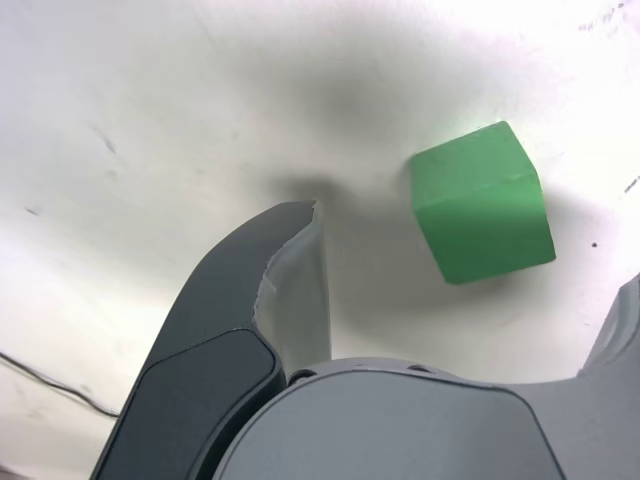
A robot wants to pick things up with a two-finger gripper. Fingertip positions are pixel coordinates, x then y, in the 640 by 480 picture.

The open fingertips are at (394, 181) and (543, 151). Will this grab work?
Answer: Yes

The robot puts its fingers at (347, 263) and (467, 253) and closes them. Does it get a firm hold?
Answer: No

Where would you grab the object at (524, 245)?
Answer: [[399, 216], [557, 161]]

